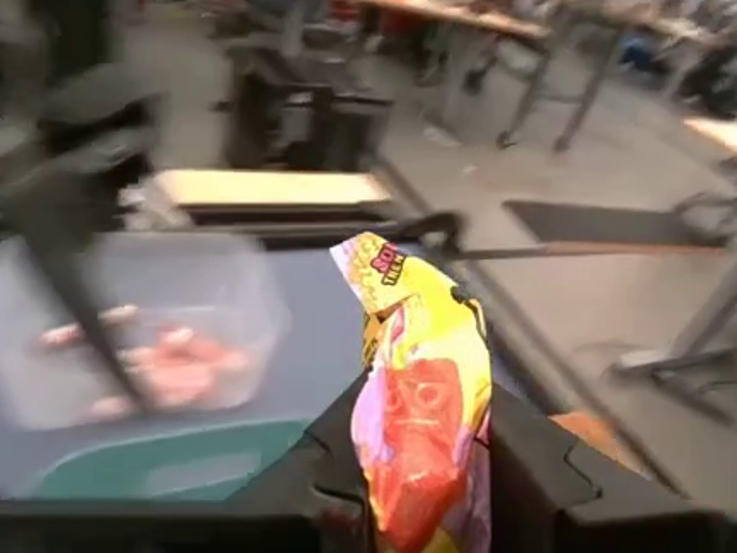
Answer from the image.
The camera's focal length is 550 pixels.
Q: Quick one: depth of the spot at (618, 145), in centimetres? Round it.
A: 418 centimetres
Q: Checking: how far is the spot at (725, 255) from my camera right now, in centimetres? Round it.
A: 312 centimetres
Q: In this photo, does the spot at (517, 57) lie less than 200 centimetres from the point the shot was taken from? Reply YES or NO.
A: NO
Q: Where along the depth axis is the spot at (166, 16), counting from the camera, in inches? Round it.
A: 151 inches
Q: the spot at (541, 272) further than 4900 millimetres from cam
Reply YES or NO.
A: NO
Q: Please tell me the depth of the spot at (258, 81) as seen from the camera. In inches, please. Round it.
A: 85 inches
